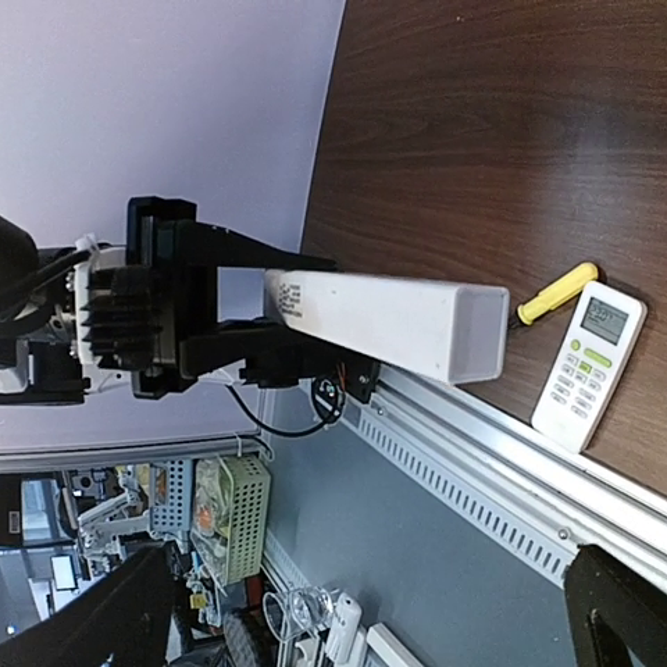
For someone facing the lens head-on, which arm, right or left, would have to reach across their body to touch the long white remote?
A: left
B: right
B
If the long white remote were pushed sideways toward the image's nearest edge, would it go left or right?
A: left
B: right
B
